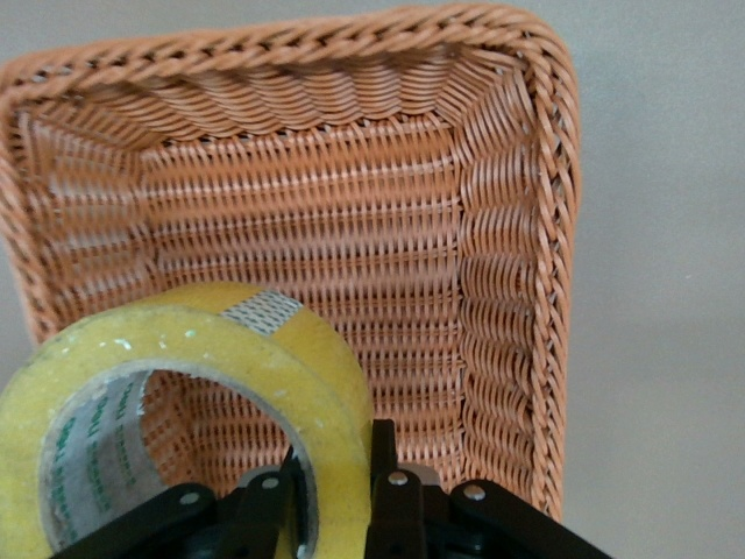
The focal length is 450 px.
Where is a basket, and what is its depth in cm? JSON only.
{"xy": [376, 165], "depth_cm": 23.0}
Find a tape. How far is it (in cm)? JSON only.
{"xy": [76, 465], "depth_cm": 13.3}
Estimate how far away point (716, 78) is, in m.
0.213
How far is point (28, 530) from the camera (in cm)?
12.5
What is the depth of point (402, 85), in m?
0.198
